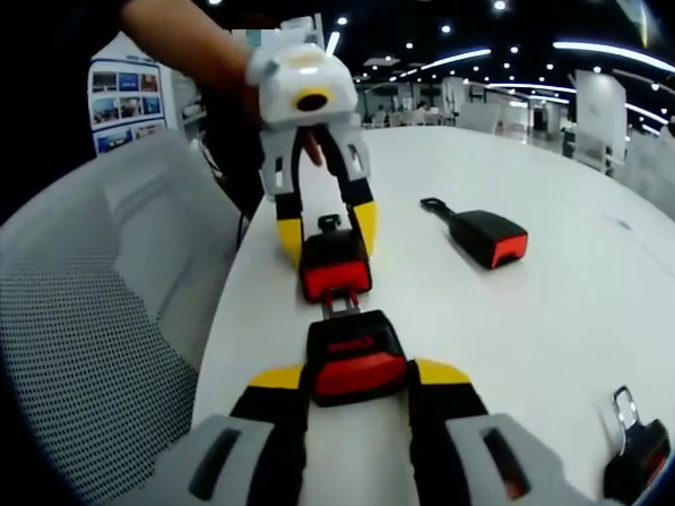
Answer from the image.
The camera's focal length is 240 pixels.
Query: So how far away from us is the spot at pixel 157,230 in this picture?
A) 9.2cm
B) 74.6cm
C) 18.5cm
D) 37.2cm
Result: C)
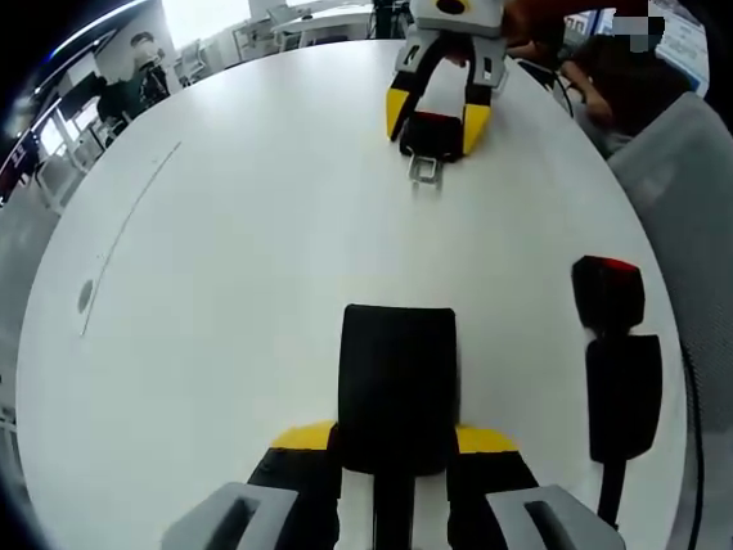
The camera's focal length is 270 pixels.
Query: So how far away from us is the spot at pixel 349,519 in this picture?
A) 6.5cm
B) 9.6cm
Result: B)
